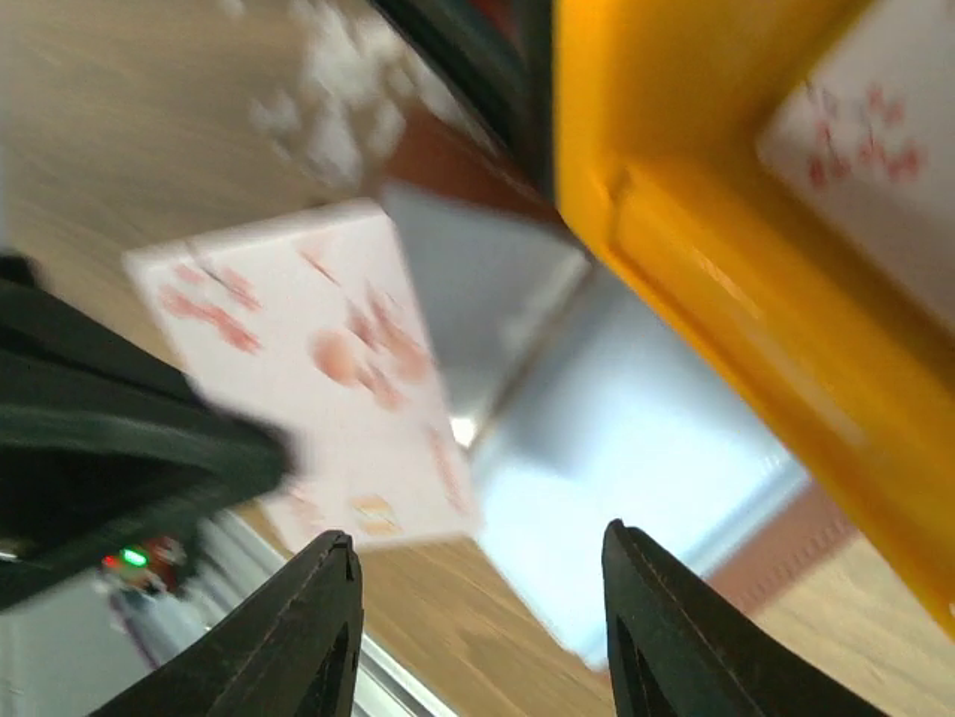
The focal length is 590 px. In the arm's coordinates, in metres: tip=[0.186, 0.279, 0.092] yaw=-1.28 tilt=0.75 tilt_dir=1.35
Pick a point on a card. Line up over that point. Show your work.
Card: pixel (290, 314)
Spot straight below the gripper: (653, 463)
Error right in the image ≈ -0.048 m
Error up in the image ≈ 0.039 m
Image right, in the arm's axes = (cos(yaw), sin(yaw)) = (cos(-1.28), sin(-1.28)) = (0.287, -0.958)
Image up, in the arm's axes = (-sin(yaw), cos(yaw)) = (0.958, 0.287)
Move = error right × image right + error up × image up = -0.048 × (0.287, -0.958) + 0.039 × (0.958, 0.287) = (0.024, 0.057) m
Goal = tip + move = (0.186, 0.279) + (0.024, 0.057) = (0.210, 0.336) m
Length of the move = √(0.024² + 0.057²) = 0.062 m
Lined up to begin with (within 0.02 m)? 0.062 ≥ 0.02, so no
